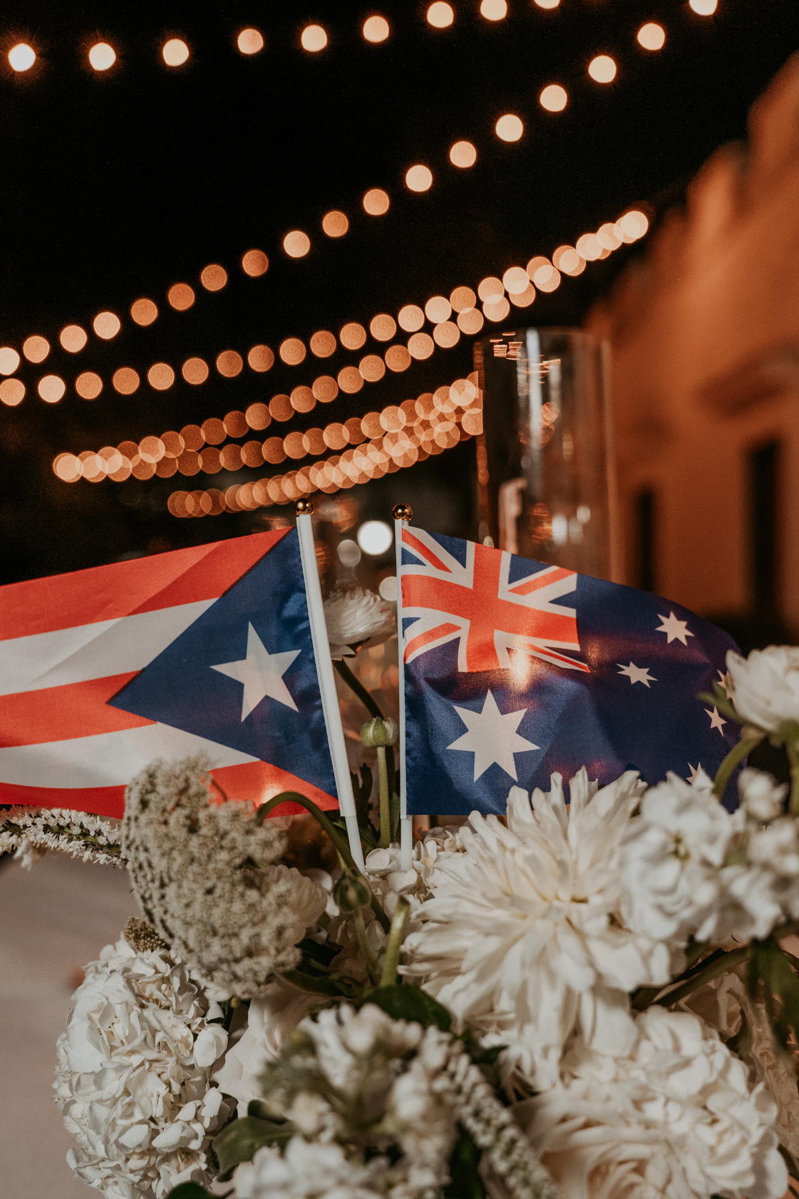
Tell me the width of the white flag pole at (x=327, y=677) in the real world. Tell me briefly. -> 0.7 cm
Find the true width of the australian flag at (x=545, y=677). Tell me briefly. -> Around 17.0 cm, I'd say.
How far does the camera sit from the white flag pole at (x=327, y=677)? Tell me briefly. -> 53.0 cm.
